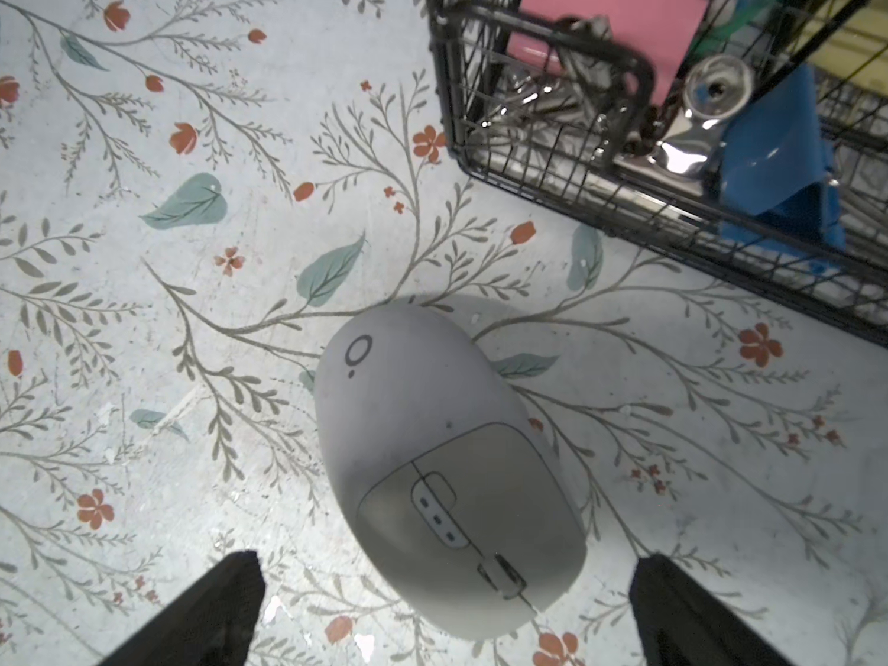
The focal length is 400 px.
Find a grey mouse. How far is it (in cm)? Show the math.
Location: (447, 474)
Edge pixels: (350, 527), (526, 414)
Size in the image = sqrt((526 - 350)^2 + (527 - 414)^2) = 209 px
Physical size: about 5.9 cm
Depth = focal length * physical size / size in the image = 400 * 5.9 / 209 = 11.3 cm
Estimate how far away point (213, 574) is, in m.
0.08
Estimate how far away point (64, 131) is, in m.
0.16
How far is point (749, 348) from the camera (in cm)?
14.2
